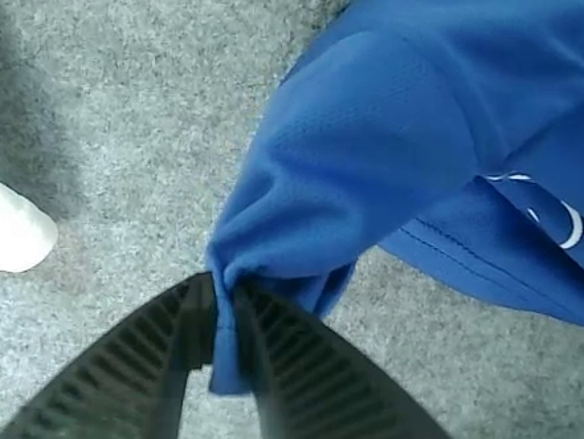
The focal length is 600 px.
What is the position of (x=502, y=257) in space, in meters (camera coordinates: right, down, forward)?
(0.072, 0.013, 0.211)

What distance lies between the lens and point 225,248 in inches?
5.28

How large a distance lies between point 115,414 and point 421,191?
3.58 inches

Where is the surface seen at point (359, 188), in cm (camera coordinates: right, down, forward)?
(1.6, -0.7, 14.1)

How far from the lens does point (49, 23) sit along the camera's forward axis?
204 millimetres

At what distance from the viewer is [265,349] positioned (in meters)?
0.108

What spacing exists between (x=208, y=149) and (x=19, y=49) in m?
0.076

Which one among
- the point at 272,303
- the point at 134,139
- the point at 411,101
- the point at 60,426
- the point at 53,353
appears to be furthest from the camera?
the point at 53,353

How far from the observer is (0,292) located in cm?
23.7

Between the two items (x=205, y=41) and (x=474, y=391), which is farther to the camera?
(x=474, y=391)

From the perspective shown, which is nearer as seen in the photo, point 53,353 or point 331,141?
point 331,141

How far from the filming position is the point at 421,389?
0.827 feet

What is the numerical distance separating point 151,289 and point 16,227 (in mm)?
59

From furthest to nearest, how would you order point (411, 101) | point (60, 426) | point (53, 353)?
point (53, 353) → point (411, 101) → point (60, 426)

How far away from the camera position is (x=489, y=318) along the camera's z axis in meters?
0.244

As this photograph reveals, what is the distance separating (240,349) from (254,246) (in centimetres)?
2.4

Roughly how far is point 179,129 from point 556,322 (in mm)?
165

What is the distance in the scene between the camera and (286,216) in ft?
0.444

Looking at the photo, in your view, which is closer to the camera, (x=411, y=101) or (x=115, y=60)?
(x=411, y=101)

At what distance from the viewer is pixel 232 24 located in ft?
0.674

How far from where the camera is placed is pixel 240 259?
13.3 centimetres

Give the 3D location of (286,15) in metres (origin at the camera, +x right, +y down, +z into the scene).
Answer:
(-0.002, -0.071, 0.205)

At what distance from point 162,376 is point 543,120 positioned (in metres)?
0.121
